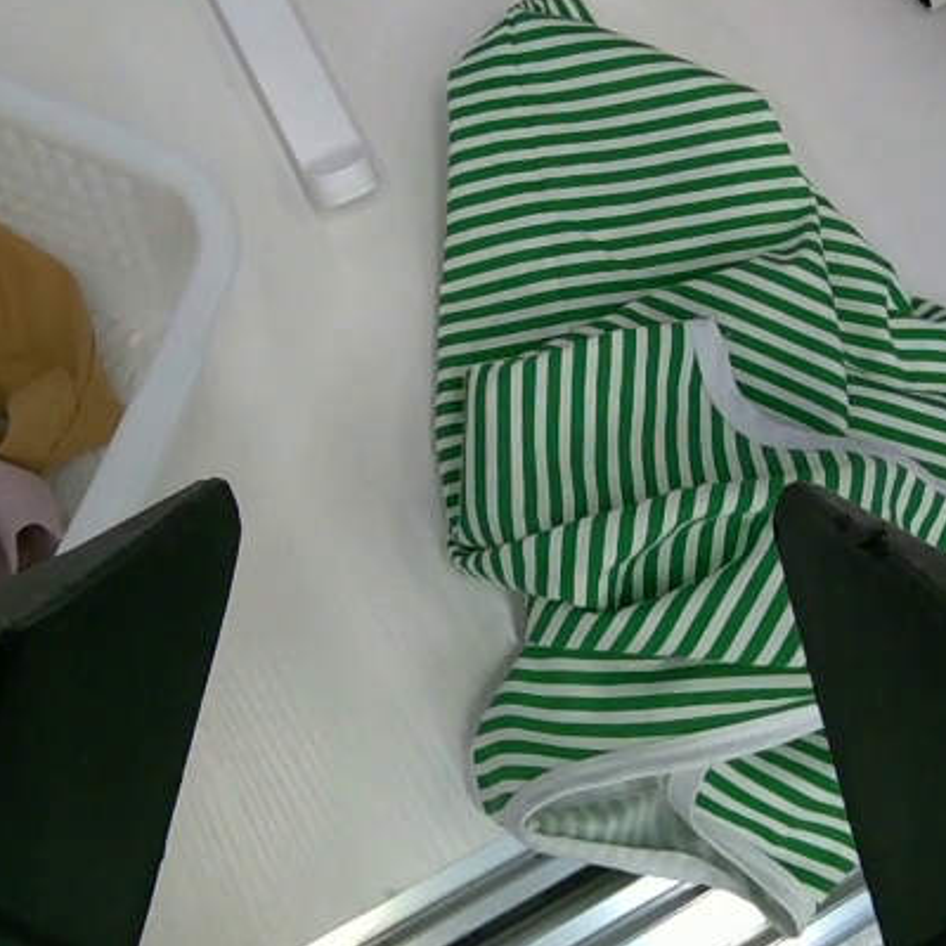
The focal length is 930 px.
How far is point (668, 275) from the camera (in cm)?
39.8
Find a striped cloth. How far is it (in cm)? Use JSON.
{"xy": [677, 339], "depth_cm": 36.6}
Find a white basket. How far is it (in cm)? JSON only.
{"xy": [114, 206], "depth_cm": 33.1}
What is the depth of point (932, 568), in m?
0.11
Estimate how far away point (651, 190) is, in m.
0.40
